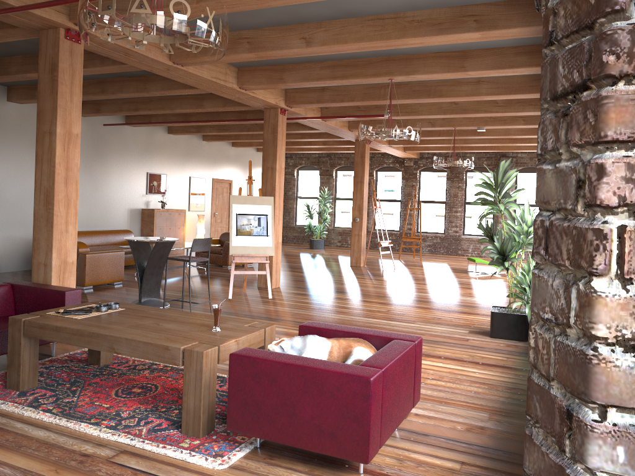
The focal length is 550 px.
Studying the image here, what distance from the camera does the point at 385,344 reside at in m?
3.67

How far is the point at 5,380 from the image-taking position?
4.22 meters

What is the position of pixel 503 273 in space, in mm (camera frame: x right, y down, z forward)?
(4434, 1458, 13116)

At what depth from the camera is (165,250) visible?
24.4ft

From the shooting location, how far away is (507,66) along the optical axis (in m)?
6.39

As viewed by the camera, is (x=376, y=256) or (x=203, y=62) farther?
(x=376, y=256)

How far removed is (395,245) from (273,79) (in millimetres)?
11178

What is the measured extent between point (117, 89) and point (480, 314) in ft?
21.7

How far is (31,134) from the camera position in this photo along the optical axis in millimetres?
10468

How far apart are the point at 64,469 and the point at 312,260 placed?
37.9 feet

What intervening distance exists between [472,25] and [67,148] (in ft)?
13.4

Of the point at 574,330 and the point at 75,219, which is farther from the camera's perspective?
the point at 75,219

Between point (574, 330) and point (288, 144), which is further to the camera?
point (288, 144)

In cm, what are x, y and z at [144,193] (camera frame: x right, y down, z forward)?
(-419, -46, 1333)

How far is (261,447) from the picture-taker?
129 inches

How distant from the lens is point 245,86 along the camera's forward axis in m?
7.88

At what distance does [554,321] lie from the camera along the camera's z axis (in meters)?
0.74

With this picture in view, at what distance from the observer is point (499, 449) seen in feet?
11.1

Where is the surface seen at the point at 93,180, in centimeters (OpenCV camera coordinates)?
(-484, -71, 1189)

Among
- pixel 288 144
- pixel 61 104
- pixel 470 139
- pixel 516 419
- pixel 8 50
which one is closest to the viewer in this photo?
pixel 516 419

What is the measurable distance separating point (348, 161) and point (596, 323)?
18.1m

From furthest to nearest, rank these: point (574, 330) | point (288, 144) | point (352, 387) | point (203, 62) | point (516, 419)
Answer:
point (288, 144) → point (516, 419) → point (203, 62) → point (352, 387) → point (574, 330)

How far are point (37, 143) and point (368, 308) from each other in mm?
4739
